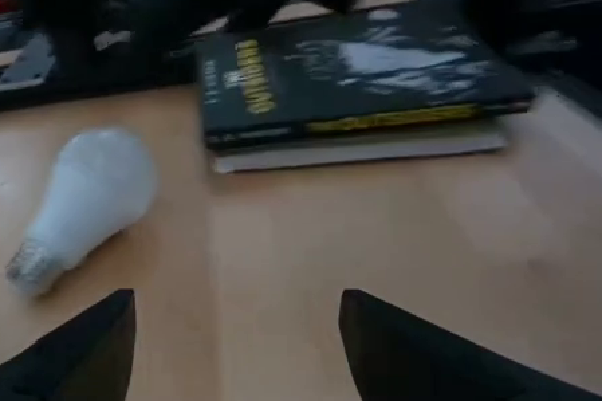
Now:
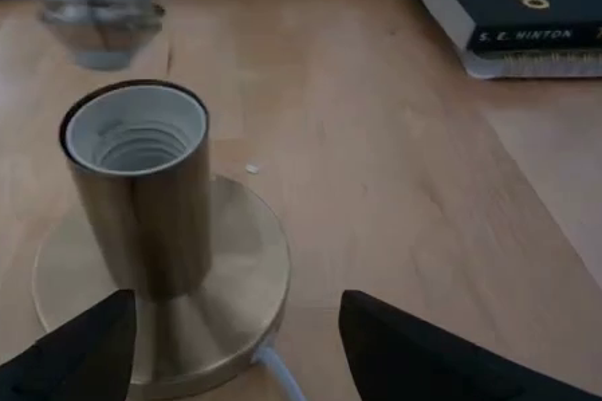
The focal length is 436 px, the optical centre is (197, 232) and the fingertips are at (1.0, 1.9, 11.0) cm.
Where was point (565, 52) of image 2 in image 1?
[287, 146]
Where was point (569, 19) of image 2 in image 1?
[280, 119]
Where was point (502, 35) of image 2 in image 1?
[228, 136]
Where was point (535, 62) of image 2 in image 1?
[263, 155]
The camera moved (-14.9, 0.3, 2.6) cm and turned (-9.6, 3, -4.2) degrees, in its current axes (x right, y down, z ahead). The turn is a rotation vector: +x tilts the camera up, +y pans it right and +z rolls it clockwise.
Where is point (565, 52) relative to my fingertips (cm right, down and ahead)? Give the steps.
In image 1: (287, 146)
Lens distortion: small
Without the rotation = (287, 146) rotated by (9.6, -3, 4.2) degrees = (276, 75)
Parallax in x = 276 - 565 = -289 px
Pixels from centre = 276 - 197 = 79 px
Depth = (focal length · move right - pixels from centre · move ahead) / parallax = (436 · (-14.9) - 79 · 2.6) / (-289) = (-6496.4 - 205.4) / (-289) = -6701.8 / (-289) = 23.2 cm
Right of the camera ≈ 19.8 cm
Down from the camera ≈ -9.7 cm
From the fingertips = (right, down, depth) - fingertips = (19.8, -9.7, 23.2) - (1.0, 1.9, 11.0) = (18.8, -11.6, 12.2) cm
If I closed now, would that point be between the fingertips? no
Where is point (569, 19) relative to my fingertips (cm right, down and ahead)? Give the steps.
In image 1: (280, 119)
Lens distortion: small
Without the rotation = (280, 119) rotated by (9.6, -3, 4.2) degrees = (272, 44)
Parallax in x = 272 - 569 = -297 px
Pixels from centre = 272 - 197 = 75 px
Depth = (focal length · move right - pixels from centre · move ahead) / parallax = (436 · (-14.9) - 75 · 2.6) / (-297) = (-6496.4 - 195) / (-297) = -6691.4 / (-297) = 22.5 cm
Right of the camera ≈ 19.4 cm
Down from the camera ≈ -11.2 cm
From the fingertips = (right, down, depth) - fingertips = (19.4, -11.2, 22.5) - (1.0, 1.9, 11.0) = (18.4, -13.1, 11.5) cm
If I closed now, would that point be between the fingertips? no
